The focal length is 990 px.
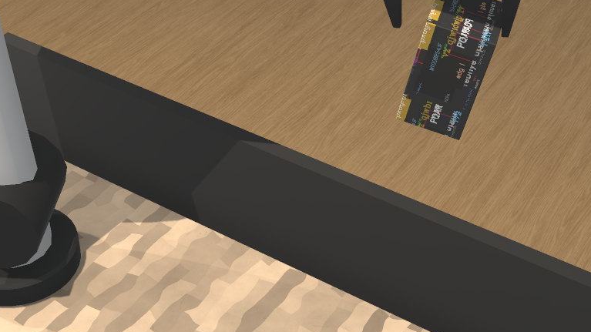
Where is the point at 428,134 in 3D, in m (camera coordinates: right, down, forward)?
(0.353, -0.084, 2.632)

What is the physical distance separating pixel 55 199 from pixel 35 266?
8.0 cm

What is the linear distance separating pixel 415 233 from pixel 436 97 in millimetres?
189

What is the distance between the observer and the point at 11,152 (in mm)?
1037

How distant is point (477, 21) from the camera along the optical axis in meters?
0.901

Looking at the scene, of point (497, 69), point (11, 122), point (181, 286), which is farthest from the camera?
point (497, 69)

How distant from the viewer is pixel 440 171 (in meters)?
2.515

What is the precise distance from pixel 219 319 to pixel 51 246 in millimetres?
217

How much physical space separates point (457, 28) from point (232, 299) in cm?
43.6

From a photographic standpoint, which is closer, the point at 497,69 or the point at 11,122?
the point at 11,122

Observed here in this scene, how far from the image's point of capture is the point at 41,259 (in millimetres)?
1137

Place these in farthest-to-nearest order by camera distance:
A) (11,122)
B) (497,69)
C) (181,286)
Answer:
(497,69) > (181,286) > (11,122)

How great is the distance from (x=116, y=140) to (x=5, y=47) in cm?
30.3

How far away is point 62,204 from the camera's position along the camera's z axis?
1262 mm

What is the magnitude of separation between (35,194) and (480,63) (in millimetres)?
499

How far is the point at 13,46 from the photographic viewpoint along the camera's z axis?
50.58 inches

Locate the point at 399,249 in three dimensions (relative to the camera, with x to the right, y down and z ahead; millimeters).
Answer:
(115, 92, 1095)

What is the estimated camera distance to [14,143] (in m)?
1.036

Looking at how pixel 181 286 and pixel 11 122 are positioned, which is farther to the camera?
pixel 181 286

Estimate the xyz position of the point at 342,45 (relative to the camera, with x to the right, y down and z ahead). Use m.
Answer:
(0.141, -0.359, 2.956)

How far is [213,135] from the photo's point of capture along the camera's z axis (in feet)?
3.815

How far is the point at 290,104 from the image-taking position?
2.723 m
